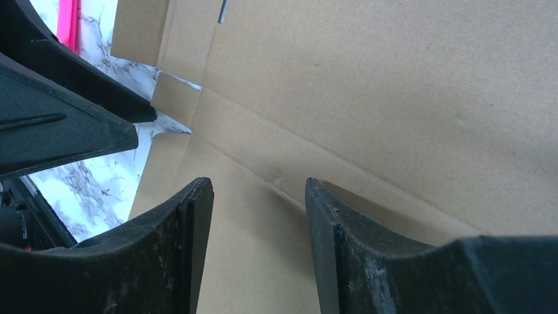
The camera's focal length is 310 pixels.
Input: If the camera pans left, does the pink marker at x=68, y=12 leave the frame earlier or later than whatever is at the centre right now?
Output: later
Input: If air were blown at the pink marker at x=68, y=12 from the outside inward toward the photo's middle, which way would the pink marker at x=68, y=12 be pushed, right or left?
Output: right
